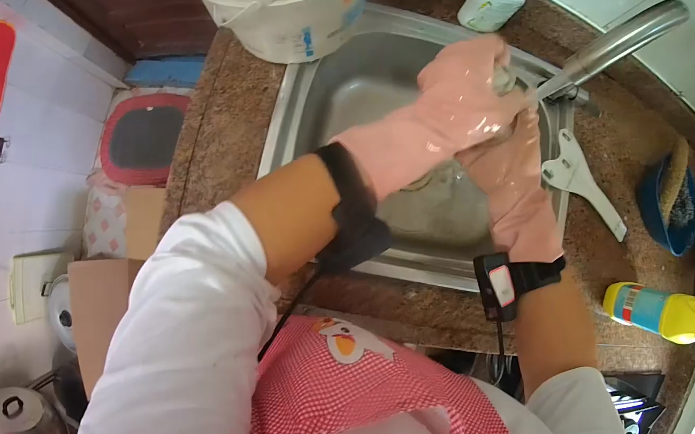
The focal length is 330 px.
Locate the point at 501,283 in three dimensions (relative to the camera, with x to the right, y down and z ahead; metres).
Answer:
(0.148, 0.062, 0.286)

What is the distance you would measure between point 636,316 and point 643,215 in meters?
0.234

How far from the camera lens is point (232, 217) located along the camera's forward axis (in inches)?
8.09

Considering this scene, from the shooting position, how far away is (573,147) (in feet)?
1.387

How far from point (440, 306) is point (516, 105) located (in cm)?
27.7

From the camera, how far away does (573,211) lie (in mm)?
428

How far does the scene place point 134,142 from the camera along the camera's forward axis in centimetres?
119.1

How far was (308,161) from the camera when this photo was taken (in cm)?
23.5

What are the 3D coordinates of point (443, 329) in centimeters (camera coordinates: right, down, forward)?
(13.2, 15.4, 41.8)

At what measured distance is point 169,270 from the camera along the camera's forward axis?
17.3 centimetres

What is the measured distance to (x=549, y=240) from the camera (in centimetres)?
28.0

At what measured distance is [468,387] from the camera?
0.245 m

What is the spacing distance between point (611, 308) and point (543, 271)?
11.45 inches

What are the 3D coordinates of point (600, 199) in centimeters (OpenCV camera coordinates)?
(41.4, -4.0, 42.2)

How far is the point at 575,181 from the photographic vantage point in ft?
1.381
